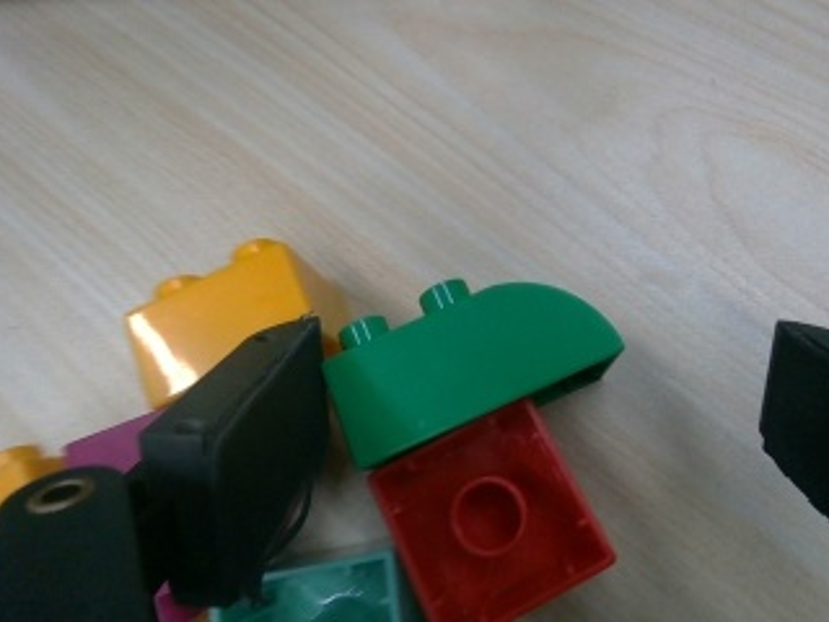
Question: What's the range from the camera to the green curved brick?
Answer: 9.6 cm.

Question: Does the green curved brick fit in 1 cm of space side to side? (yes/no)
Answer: No.

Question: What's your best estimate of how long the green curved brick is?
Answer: 4.6 cm.

